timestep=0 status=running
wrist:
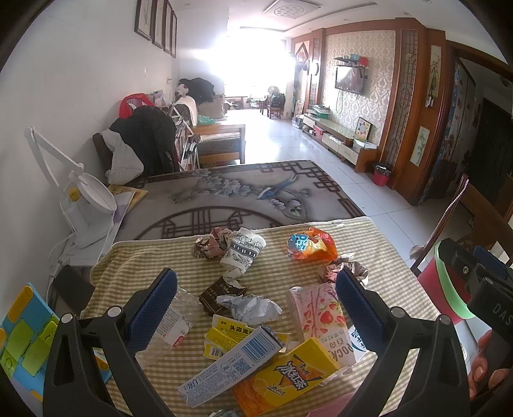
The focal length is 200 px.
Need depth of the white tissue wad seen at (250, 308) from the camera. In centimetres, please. 26.7 centimetres
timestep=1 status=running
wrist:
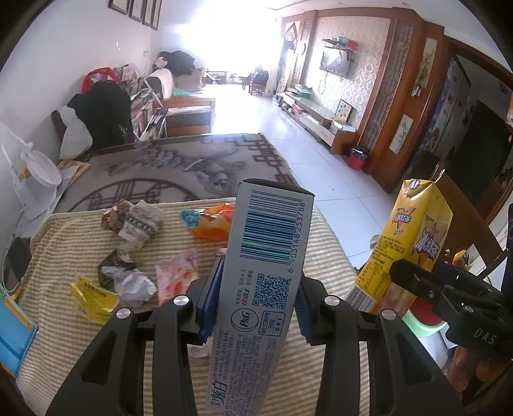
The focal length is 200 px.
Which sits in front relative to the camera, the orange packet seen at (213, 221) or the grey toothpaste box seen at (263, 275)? the grey toothpaste box
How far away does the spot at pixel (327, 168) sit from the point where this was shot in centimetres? 211.8 centimetres
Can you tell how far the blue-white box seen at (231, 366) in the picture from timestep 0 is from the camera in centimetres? 17.3 centimetres
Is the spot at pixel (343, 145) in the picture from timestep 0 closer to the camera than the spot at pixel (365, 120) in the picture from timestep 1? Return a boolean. false
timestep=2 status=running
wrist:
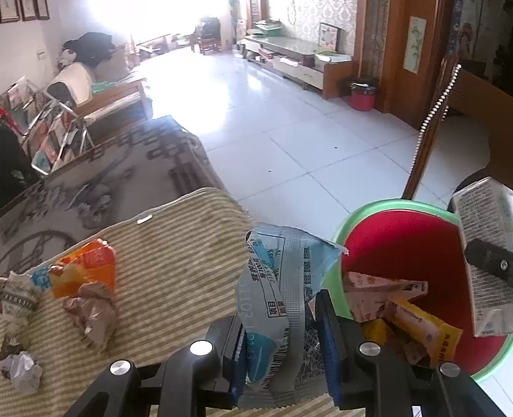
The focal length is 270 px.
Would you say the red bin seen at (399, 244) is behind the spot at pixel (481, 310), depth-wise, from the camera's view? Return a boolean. true
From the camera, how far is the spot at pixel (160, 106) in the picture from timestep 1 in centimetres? 146.0 centimetres
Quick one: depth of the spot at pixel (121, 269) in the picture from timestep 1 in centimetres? 23.4 centimetres
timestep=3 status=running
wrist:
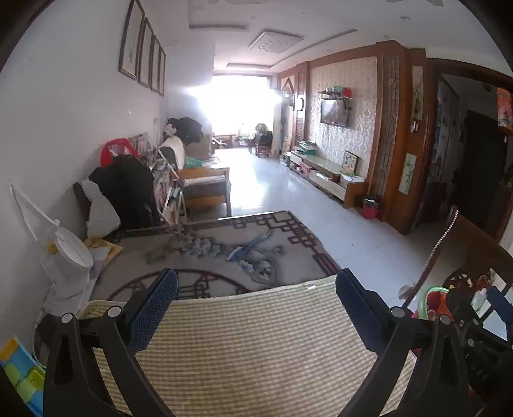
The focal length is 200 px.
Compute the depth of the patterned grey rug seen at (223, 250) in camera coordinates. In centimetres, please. 56.8 centimetres
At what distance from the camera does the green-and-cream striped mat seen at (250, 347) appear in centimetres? 31.0 centimetres
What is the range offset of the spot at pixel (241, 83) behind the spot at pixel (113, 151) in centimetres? 349.0 centimetres
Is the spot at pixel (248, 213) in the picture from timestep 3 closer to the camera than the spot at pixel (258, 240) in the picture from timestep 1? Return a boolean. false
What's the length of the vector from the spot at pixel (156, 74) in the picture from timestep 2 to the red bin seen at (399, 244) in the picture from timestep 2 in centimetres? 433.1 centimetres
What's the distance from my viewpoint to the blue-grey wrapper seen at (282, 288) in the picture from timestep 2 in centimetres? 9.8 centimetres
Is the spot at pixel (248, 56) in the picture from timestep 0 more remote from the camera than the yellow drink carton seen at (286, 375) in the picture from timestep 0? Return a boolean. true
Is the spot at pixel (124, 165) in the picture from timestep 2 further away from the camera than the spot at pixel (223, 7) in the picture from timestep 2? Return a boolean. false
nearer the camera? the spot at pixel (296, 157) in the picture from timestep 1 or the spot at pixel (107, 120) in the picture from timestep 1 the spot at pixel (107, 120) in the picture from timestep 1
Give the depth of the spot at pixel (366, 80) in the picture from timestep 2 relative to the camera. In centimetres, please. 206.8 centimetres
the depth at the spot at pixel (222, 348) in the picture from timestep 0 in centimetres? 22.6 centimetres
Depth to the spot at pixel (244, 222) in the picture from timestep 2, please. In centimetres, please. 38.7 centimetres
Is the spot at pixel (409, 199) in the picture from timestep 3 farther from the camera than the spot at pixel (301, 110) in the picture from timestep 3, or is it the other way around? the spot at pixel (301, 110) in the picture from timestep 3
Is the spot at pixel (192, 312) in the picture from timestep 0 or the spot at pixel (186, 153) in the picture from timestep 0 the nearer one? the spot at pixel (192, 312) in the picture from timestep 0
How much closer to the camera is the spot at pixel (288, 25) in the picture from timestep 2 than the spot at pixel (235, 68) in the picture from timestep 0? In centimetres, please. 102.0 centimetres
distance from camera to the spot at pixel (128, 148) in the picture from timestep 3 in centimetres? 97.6 centimetres
